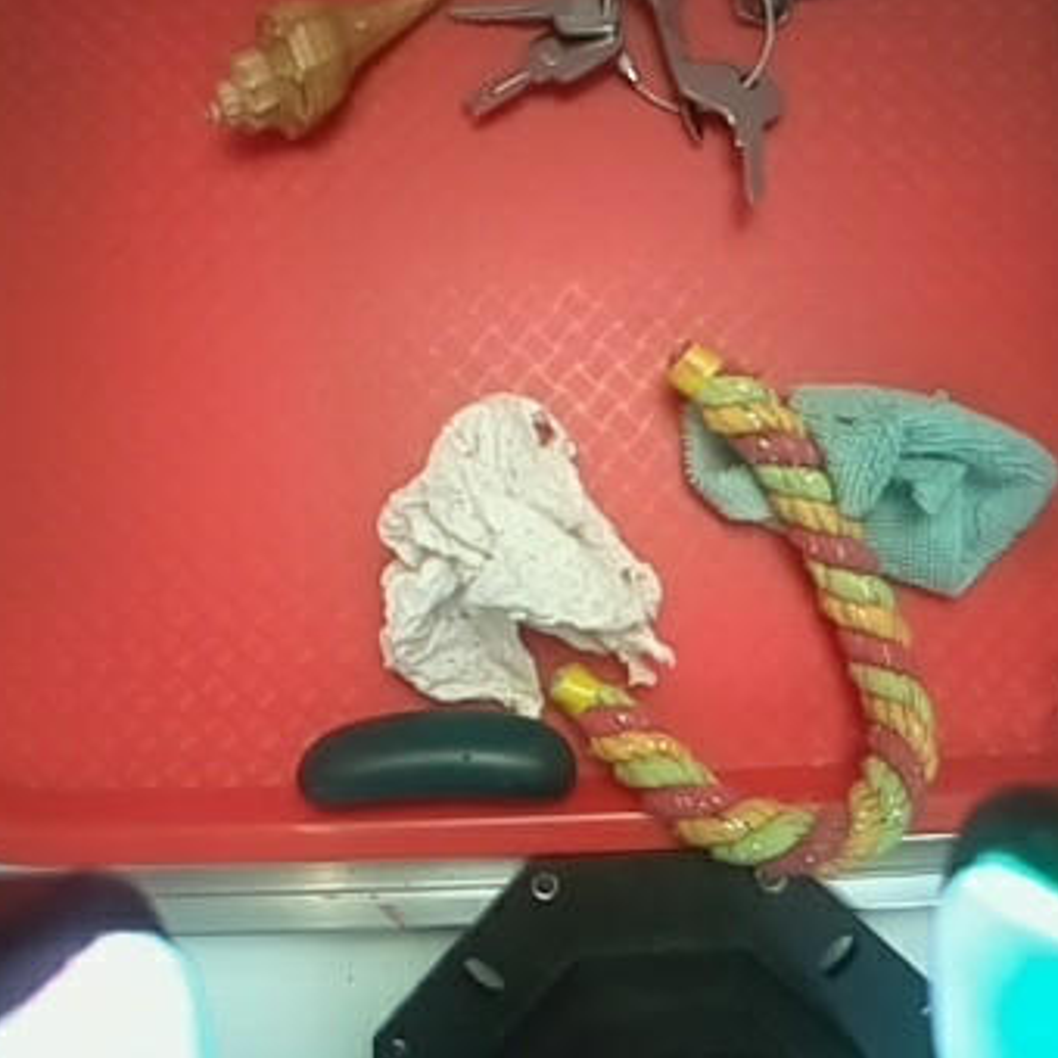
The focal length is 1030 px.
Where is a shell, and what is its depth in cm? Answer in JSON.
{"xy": [325, 57], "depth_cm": 27.0}
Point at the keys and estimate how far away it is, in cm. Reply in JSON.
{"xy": [670, 29], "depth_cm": 29.1}
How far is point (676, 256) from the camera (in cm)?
29.2
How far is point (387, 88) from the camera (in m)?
0.293
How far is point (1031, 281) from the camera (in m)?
0.296
